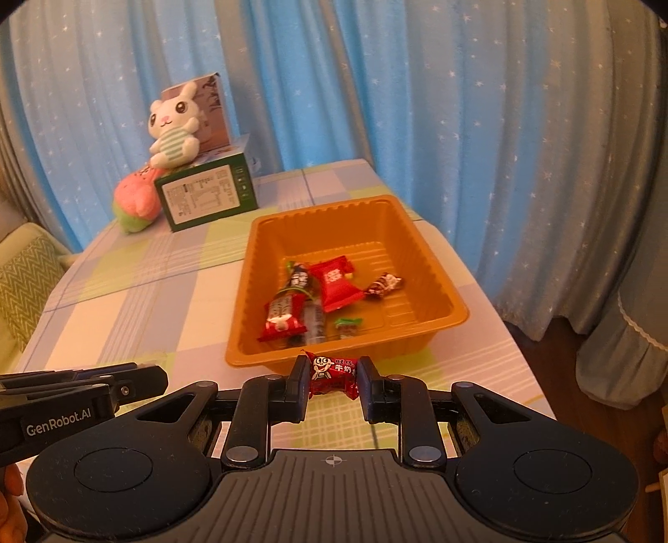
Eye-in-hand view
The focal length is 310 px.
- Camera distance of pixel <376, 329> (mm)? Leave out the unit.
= 345
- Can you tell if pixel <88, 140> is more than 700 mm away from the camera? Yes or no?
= Yes
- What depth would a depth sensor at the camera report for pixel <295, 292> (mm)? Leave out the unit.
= 344
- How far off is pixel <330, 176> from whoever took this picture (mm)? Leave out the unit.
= 723
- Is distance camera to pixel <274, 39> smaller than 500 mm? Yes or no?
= No
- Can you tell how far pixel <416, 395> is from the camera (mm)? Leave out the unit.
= 85
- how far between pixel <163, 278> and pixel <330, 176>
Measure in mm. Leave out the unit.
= 449
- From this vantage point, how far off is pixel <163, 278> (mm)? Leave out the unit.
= 487
